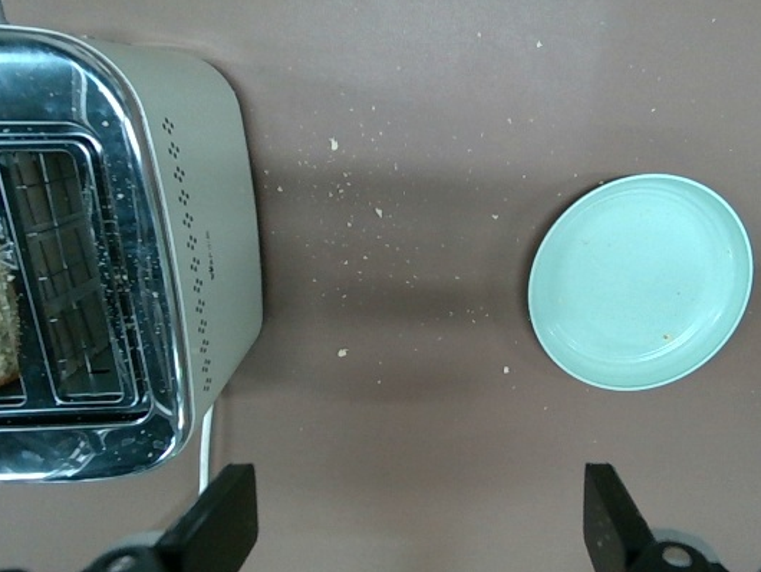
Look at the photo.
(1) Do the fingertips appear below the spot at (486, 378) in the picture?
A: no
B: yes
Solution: B
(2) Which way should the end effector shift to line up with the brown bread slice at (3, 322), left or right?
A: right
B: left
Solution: B
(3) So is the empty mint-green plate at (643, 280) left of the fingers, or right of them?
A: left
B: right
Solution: B
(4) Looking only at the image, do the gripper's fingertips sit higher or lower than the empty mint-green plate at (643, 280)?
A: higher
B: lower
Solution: B
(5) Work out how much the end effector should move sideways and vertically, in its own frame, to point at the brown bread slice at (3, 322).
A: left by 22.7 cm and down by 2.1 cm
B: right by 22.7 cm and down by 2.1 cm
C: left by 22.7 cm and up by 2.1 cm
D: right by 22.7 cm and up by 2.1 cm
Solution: C
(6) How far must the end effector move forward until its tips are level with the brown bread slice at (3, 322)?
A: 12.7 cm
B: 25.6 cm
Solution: A
